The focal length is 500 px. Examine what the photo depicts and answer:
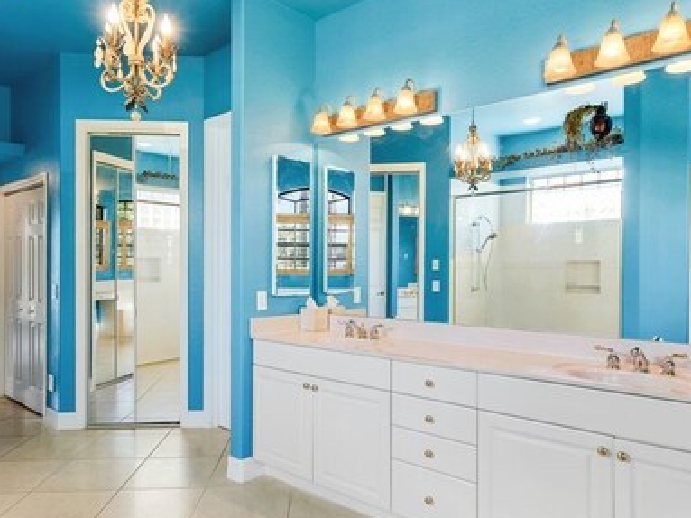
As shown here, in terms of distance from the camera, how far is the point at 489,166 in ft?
8.74

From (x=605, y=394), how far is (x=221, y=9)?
3280 millimetres

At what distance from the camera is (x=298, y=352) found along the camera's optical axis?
110 inches

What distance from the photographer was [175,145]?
5.43 meters

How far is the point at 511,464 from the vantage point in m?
1.97

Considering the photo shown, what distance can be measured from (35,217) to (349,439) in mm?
3630

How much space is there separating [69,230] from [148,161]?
67.6 inches

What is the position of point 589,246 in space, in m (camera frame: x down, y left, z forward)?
(-0.05, -1.15, 2.33)

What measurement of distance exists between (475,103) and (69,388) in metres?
3.73

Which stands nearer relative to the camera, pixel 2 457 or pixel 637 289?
pixel 637 289

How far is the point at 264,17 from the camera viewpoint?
3.24 metres

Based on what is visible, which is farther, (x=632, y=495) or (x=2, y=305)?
(x=2, y=305)

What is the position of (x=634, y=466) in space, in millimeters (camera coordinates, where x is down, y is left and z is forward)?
(720, -998, 1678)

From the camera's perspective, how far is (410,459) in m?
2.31

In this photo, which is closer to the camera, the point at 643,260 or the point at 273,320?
the point at 643,260

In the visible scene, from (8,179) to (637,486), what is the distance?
5446 millimetres

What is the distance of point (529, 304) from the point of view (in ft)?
8.09

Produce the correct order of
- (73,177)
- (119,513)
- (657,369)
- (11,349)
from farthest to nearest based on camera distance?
(11,349) > (73,177) > (119,513) > (657,369)

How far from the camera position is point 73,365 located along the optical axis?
4023 millimetres

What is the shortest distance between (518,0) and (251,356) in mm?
2475

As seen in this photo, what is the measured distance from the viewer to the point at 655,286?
212 cm

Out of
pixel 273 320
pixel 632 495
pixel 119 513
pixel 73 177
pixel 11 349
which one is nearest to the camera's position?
pixel 632 495

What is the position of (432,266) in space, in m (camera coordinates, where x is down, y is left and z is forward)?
(0.05, -0.50, 2.84)
